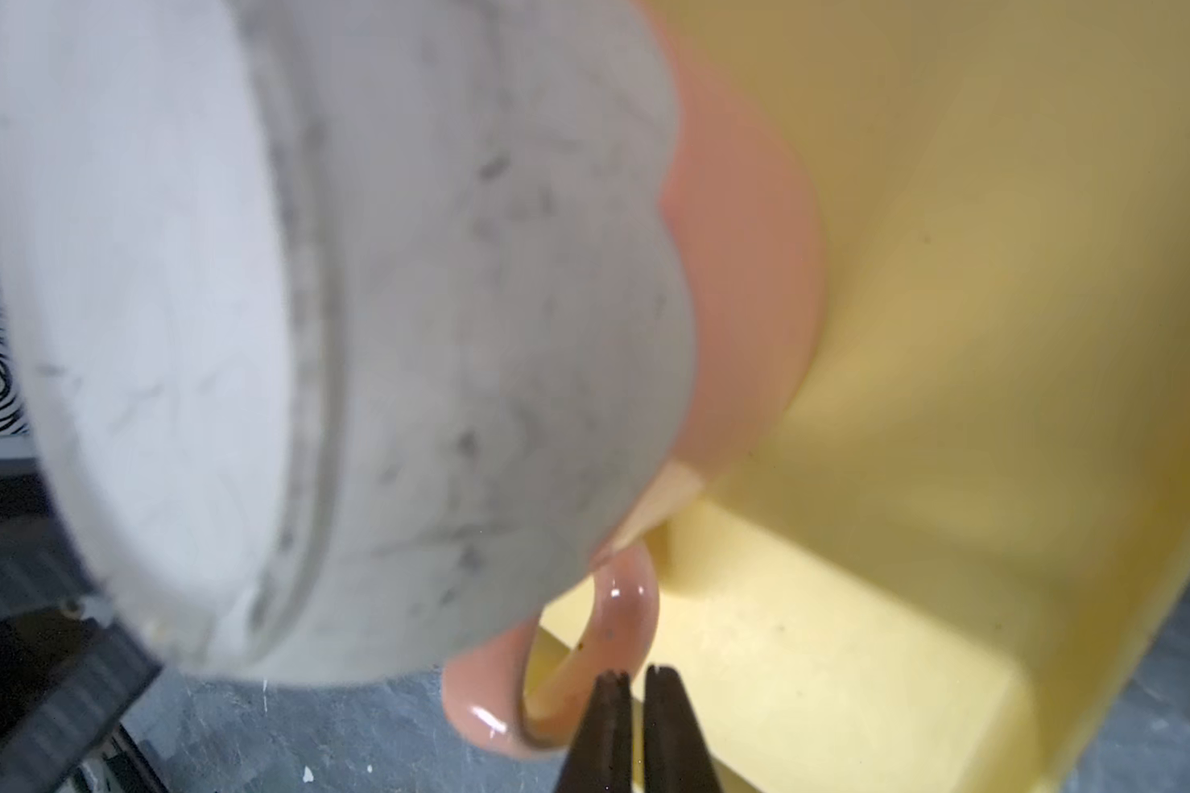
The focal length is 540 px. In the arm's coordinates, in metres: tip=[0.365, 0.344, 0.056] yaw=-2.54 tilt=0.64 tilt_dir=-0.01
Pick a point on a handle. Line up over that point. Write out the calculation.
Handle: pixel (618, 629)
Going straight down, the gripper lands at: (717, 596)
Error right in the image: about -0.015 m
Error up in the image: about -0.003 m
Image right, in the arm's axes = (cos(yaw), sin(yaw)) = (cos(-2.54), sin(-2.54)) = (-0.824, -0.566)
Image up, in the arm's axes = (-sin(yaw), cos(yaw)) = (0.566, -0.824)
Move = error right * image right + error up * image up = -0.015 * (-0.824, -0.566) + (-0.003) * (0.566, -0.824) = (0.011, 0.011) m
New position = tip + move = (0.365, 0.344) + (0.011, 0.011) = (0.376, 0.355) m
Distance to move = sqrt(0.011^2 + 0.011^2) = 0.016 m
Lined up to begin with (within 0.02 m)? 0.016 < 0.02, so yes
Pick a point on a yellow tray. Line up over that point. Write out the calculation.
Yellow tray: pixel (1101, 110)
Going straight down, the gripper lands at: (717, 596)
Error right in the image: about 0.063 m
Error up in the image: about 0.090 m
Image right, in the arm's axes = (cos(yaw), sin(yaw)) = (cos(-2.54), sin(-2.54)) = (-0.824, -0.566)
Image up, in the arm's axes = (-sin(yaw), cos(yaw)) = (0.566, -0.824)
Move = error right * image right + error up * image up = 0.063 * (-0.824, -0.566) + 0.090 * (0.566, -0.824) = (-0.001, -0.110) m
New position = tip + move = (0.365, 0.344) + (-0.001, -0.110) = (0.364, 0.234) m
Distance to move = sqrt((-0.001)^2 + (-0.110)^2) = 0.110 m
Lined up to begin with (within 0.02 m)? 0.110 >= 0.02, so no
